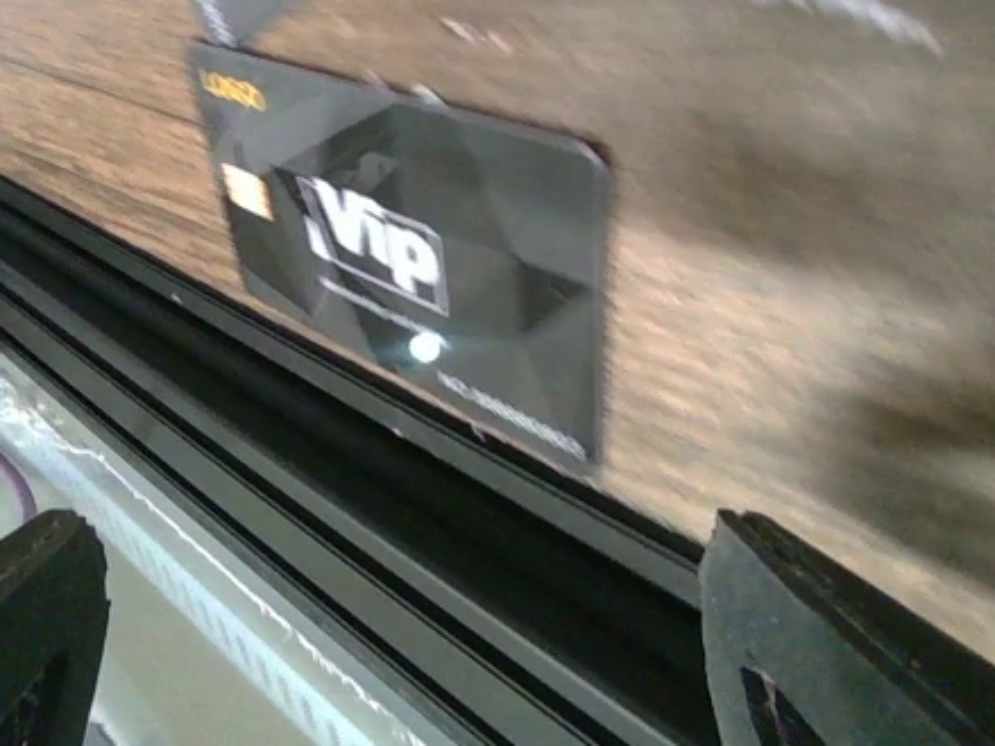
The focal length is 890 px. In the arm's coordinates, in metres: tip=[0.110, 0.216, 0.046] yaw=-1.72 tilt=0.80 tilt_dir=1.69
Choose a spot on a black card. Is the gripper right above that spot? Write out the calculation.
Black card: pixel (427, 232)
Spot straight below the gripper: (612, 384)
Gap right in the picture ≈ -0.033 m
Gap up in the picture ≈ 0.008 m
Picture right, in the arm's axes = (cos(yaw), sin(yaw)) = (cos(-1.72), sin(-1.72)) = (-0.149, -0.989)
Picture up, in the arm's axes = (-sin(yaw), cos(yaw)) = (0.989, -0.149)
Move = gap right * picture right + gap up * picture up = -0.033 * (-0.149, -0.989) + 0.008 * (0.989, -0.149) = (0.013, 0.031) m
Target = tip + move = (0.110, 0.216) + (0.013, 0.031) = (0.123, 0.247) m
Length of the move = sqrt(0.013^2 + 0.031^2) = 0.034 m
Lined up (within 0.02 m)? 0.034 >= 0.02, so no
